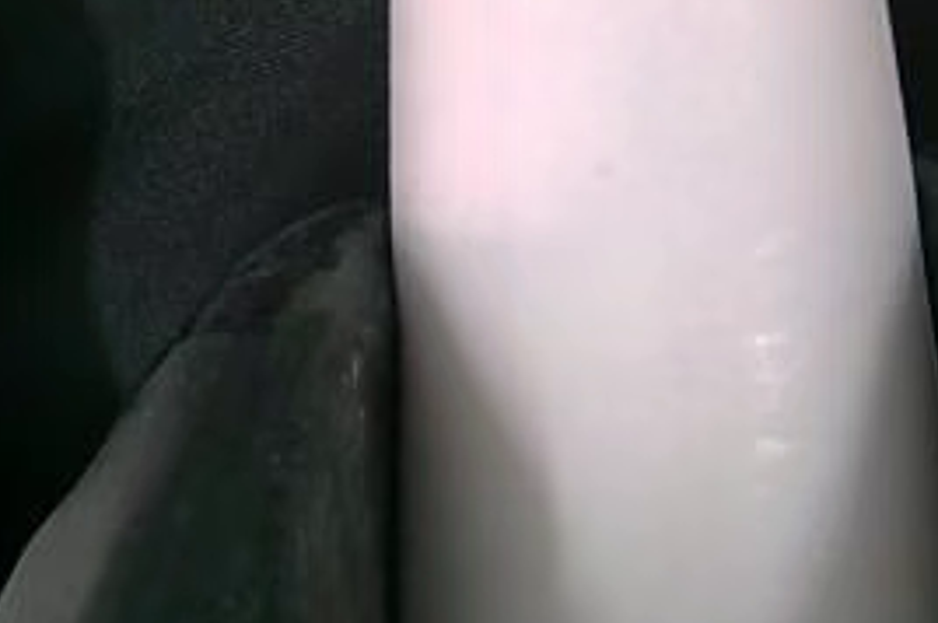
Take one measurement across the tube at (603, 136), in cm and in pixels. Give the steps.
True span ≈ 3.2 cm
Edge pixels: (393, 139), (904, 134)
Apparent span = √((904 − 393)² + (139 − 134)²) = 511 px
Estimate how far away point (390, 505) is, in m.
0.08
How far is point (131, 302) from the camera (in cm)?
10.3
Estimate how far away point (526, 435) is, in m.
0.08
